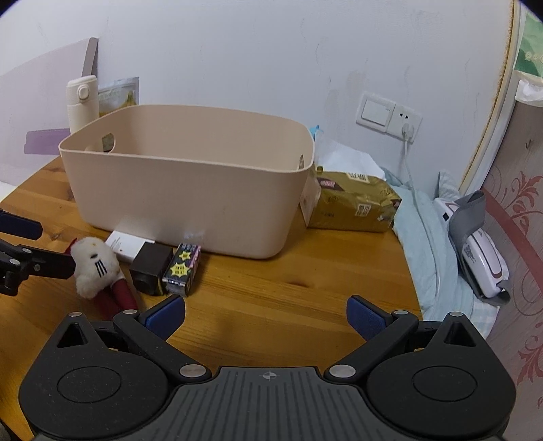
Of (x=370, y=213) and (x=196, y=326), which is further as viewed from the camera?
(x=370, y=213)

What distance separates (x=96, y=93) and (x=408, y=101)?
699 millimetres

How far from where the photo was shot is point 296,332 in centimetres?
22.6

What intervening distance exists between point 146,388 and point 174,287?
188mm

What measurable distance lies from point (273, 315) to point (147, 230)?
0.528 ft

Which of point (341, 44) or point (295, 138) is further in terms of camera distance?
point (341, 44)

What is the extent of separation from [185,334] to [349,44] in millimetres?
651

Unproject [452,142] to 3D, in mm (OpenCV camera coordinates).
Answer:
(520, -273, 544)

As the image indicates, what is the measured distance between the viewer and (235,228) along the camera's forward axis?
0.801 ft

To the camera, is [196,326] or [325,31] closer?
[196,326]

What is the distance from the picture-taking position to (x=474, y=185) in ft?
1.854

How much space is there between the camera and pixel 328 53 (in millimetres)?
472

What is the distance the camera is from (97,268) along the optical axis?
18.6 cm

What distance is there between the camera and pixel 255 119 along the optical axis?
354mm

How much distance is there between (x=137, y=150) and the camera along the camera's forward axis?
1.251ft

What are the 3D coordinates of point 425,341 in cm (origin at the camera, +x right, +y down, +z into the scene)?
(5.9, 3.9, 7.7)

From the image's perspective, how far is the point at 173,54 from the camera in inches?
19.81

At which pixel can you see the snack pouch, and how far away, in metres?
(119, 93), 0.403 metres

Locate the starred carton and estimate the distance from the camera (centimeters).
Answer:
(182, 268), 23.2 centimeters
